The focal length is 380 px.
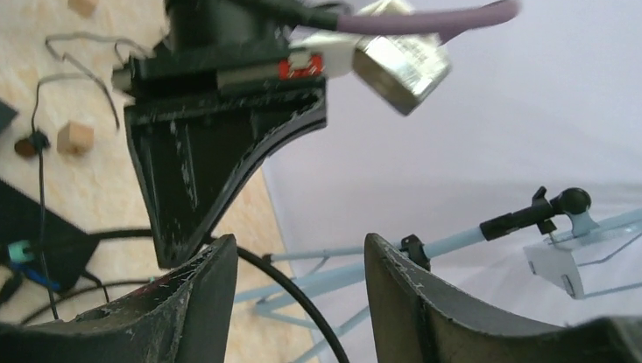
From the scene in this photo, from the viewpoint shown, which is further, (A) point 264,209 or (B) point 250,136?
(A) point 264,209

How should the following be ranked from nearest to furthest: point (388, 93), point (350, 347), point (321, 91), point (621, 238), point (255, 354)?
point (321, 91) → point (388, 93) → point (621, 238) → point (255, 354) → point (350, 347)

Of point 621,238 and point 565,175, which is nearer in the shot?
point 621,238

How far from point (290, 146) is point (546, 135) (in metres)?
0.505

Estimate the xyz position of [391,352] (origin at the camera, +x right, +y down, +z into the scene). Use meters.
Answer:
(0.019, 0.047, 0.104)

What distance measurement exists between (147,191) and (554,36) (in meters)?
0.713

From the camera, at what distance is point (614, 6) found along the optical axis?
24.23 inches

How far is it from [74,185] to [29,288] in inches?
5.36

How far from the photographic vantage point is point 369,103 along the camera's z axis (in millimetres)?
793

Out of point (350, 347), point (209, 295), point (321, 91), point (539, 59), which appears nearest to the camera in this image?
point (209, 295)

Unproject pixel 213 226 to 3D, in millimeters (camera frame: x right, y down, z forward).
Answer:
(-56, 24, 196)

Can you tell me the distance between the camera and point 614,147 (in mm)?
596

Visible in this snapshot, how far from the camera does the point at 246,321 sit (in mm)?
615

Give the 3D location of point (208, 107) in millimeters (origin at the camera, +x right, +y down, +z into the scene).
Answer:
(-53, -35, 176)

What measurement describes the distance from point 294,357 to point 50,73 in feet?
1.942

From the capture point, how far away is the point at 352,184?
2.596ft

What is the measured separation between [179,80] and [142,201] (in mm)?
421

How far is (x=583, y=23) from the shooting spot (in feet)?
2.074

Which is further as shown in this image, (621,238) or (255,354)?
(255,354)

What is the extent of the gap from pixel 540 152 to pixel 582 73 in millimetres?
141

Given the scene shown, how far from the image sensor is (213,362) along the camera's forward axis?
0.350ft

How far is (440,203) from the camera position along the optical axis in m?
0.707

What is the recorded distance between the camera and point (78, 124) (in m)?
0.469
